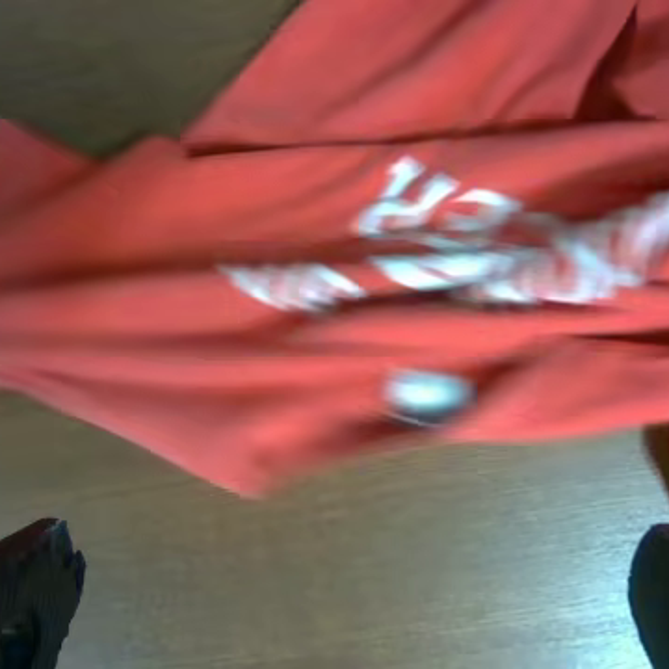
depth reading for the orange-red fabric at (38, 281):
350 mm
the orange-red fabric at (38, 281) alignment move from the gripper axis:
left by 186 mm / down by 47 mm
